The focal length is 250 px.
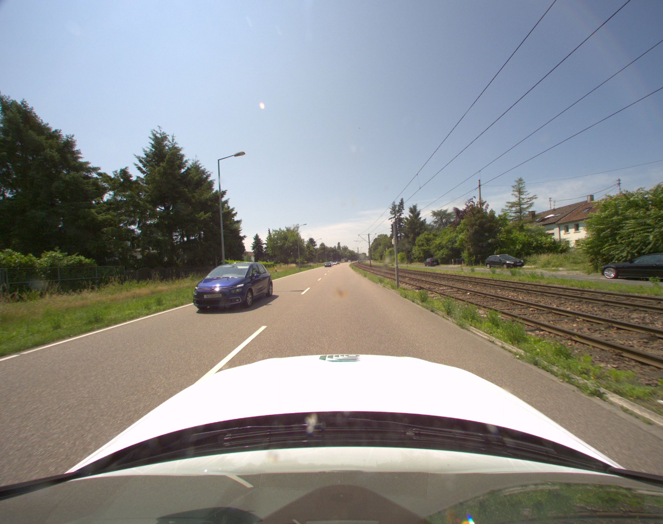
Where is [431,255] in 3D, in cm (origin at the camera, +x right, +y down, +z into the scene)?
(1979, -104, 5175)

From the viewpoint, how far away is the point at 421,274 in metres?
22.8

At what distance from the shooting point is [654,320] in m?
5.27

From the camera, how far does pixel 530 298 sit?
8466 millimetres

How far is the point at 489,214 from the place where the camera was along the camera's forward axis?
31919 mm

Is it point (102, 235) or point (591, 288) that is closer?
point (591, 288)

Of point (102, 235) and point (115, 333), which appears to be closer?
point (115, 333)

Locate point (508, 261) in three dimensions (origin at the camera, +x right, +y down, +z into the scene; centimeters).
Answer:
(1792, 6, 2577)

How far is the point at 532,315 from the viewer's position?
6483 mm

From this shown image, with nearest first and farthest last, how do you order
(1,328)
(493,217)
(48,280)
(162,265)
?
(1,328), (48,280), (162,265), (493,217)

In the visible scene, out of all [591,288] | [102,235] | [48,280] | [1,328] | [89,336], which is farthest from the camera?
[102,235]

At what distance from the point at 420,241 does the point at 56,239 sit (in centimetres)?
5160

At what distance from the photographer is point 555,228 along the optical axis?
153 ft

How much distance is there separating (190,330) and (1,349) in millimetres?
3094

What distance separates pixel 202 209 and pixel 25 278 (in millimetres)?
15257

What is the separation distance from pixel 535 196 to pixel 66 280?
2198 inches

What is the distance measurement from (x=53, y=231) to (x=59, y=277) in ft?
21.5

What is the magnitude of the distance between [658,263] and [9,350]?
22.3 meters

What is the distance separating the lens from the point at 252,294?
363 inches

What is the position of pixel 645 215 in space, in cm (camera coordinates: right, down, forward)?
(1738, -252, 1392)

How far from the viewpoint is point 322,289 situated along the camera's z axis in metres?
13.5

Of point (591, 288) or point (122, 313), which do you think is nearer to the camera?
point (122, 313)

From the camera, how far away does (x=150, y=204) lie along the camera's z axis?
2460 cm
